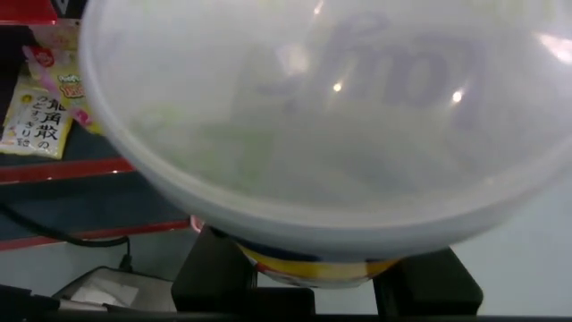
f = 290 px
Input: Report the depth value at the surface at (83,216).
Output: 100.4 cm
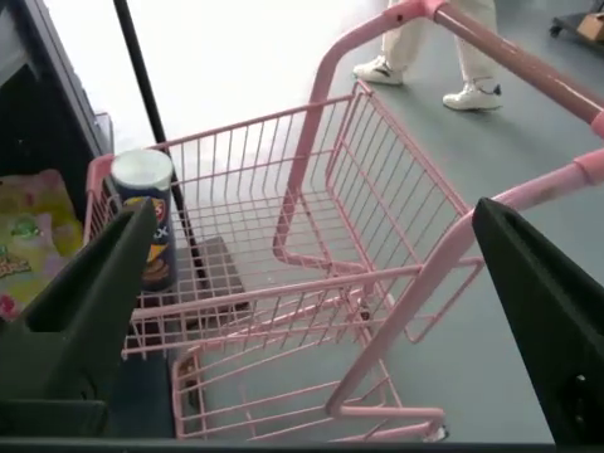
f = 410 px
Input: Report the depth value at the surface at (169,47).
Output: 250.8 cm
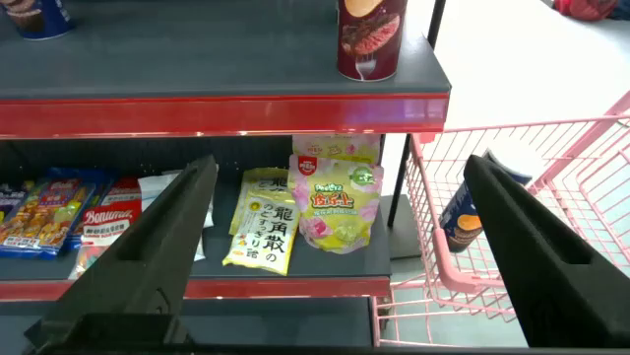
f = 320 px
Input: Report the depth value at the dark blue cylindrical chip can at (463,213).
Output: 49.5 cm
